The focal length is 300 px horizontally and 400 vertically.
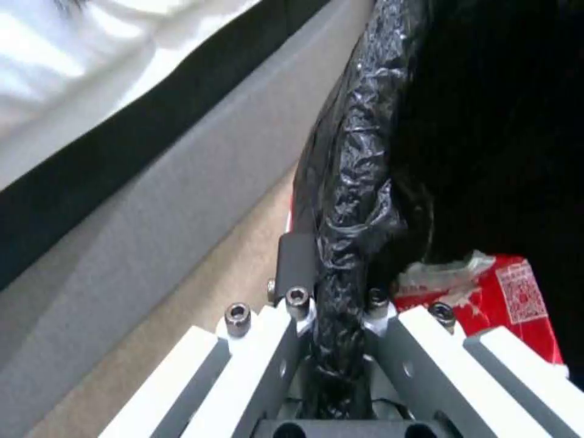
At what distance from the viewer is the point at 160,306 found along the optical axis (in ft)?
1.579

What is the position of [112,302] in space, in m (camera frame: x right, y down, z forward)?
(-0.257, 0.086, 0.417)

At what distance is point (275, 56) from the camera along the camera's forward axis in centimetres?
54.6

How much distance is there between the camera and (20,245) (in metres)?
0.283

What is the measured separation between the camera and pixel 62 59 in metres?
0.229

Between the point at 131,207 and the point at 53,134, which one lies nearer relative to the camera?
the point at 53,134

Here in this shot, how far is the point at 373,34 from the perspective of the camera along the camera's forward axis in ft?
0.375

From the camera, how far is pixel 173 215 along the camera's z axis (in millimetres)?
445

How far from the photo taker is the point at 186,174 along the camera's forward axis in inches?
17.30

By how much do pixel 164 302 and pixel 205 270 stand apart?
0.075 m

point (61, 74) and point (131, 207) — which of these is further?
point (131, 207)

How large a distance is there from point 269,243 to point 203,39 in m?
0.276

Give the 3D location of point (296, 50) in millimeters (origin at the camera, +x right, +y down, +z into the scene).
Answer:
(6, -251, 579)

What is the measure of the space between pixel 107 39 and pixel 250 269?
332 millimetres

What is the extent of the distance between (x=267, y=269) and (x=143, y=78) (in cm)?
29.6

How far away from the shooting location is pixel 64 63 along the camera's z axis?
0.232 m

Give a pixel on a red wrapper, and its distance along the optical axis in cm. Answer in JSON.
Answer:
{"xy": [517, 298], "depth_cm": 22.0}

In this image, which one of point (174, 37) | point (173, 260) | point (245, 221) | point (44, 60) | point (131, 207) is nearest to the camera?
point (44, 60)
